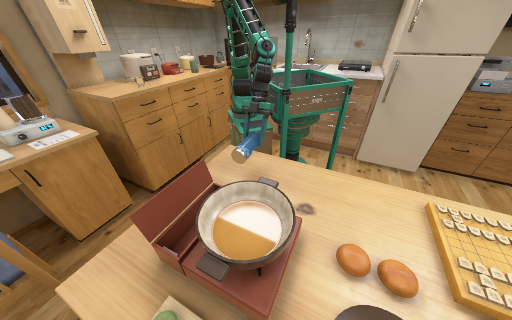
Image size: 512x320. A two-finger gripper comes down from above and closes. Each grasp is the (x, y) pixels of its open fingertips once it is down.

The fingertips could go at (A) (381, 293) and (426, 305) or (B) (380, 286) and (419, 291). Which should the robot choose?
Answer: B

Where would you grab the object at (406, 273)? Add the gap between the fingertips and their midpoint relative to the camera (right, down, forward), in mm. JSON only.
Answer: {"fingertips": [[378, 283], [420, 291]], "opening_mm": 89, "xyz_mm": [342, 306, 438]}

